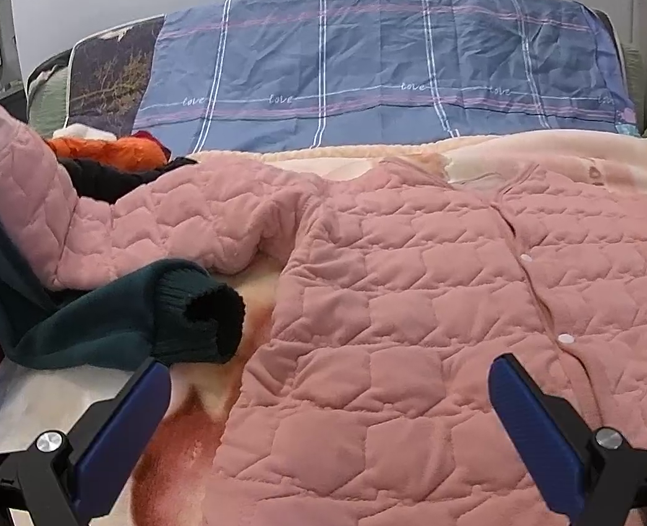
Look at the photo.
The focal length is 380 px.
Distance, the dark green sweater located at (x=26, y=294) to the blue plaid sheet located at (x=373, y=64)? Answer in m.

roughly 0.973 meters

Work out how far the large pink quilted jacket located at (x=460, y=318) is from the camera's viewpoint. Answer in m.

About 0.250 meters from the camera.

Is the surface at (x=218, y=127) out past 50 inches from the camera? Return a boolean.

false

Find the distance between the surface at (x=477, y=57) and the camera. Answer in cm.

The depth is 89.8 centimeters.

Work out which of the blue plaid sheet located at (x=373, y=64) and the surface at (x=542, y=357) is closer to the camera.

That's the surface at (x=542, y=357).

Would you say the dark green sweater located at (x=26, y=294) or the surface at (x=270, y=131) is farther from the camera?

The surface at (x=270, y=131) lies farther out.

